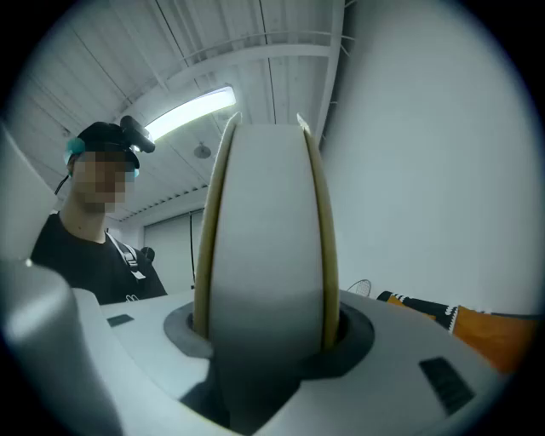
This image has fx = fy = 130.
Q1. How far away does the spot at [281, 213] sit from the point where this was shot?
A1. About 7.5 cm.

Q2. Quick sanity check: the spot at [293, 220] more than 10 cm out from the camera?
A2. No.

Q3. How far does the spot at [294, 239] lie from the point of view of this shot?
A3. About 7.1 cm.

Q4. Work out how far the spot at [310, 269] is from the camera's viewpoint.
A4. About 6.6 cm.

